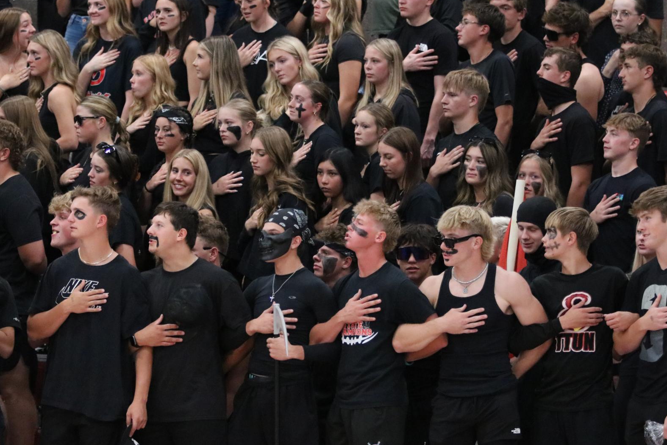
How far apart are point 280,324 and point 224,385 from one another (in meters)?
1.11

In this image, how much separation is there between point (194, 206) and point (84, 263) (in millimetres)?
2684

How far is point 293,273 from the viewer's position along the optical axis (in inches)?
504

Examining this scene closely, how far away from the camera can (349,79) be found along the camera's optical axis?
1749 centimetres

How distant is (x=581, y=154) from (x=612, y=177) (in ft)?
3.19

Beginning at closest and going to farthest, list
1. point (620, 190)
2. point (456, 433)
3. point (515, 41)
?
point (456, 433) → point (620, 190) → point (515, 41)

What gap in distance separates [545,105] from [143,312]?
222 inches

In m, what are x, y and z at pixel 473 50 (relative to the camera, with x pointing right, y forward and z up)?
(1.01, 17.34, 1.24)

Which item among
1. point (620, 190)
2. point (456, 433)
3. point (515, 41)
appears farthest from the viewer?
point (515, 41)

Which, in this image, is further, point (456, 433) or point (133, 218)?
point (133, 218)

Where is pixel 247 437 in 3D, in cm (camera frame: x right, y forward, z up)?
(-45, 1247, -111)

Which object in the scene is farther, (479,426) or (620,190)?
(620,190)

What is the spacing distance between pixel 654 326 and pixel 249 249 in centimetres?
392

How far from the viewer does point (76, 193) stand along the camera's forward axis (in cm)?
1276

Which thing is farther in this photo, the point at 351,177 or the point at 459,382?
the point at 351,177

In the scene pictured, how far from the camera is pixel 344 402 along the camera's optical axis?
40.4 feet

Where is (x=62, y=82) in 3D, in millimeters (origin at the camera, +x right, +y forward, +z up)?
(-1947, 17281, 1005)

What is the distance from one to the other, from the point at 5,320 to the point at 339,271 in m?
2.03

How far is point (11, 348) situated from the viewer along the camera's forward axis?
12.9 m

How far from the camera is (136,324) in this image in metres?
12.4

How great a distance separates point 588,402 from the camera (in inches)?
477

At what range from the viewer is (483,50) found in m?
17.3

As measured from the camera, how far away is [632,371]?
12314 mm
